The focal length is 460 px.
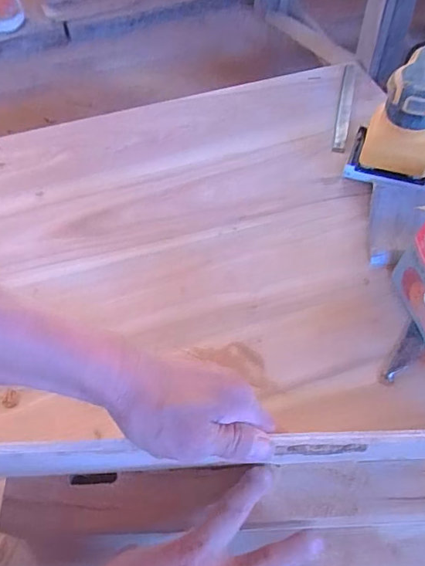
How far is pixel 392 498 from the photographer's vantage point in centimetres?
34.7

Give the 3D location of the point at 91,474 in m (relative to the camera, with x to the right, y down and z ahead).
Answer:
(-0.097, 0.153, 0.358)

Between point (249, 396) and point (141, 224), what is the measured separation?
1.143 feet

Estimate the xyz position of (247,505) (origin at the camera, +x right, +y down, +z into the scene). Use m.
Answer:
(0.025, 0.158, 0.318)

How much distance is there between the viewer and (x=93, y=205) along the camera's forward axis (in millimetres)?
625

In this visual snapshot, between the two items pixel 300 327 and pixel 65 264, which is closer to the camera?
pixel 300 327

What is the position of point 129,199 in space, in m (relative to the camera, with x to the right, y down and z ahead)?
(-0.114, -0.113, 0.629)

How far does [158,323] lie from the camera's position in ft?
1.66

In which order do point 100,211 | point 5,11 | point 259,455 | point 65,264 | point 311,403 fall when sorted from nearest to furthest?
1. point 259,455
2. point 311,403
3. point 65,264
4. point 100,211
5. point 5,11

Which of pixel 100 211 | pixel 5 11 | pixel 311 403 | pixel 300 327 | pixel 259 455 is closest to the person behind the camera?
pixel 259 455

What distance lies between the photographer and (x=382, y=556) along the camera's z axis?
372 mm

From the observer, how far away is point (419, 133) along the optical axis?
22.65 inches

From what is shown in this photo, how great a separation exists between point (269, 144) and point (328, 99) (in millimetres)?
142

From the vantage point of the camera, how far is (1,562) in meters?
0.37

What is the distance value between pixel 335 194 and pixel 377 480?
388 millimetres

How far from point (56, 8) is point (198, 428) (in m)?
2.16

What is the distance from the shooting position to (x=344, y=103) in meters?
0.74

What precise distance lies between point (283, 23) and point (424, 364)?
1694 millimetres

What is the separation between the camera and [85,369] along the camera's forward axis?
0.28m

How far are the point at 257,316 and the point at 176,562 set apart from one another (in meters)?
0.28

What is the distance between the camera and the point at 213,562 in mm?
289

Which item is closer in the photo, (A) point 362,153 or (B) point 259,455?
(B) point 259,455

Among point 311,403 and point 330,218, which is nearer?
point 311,403
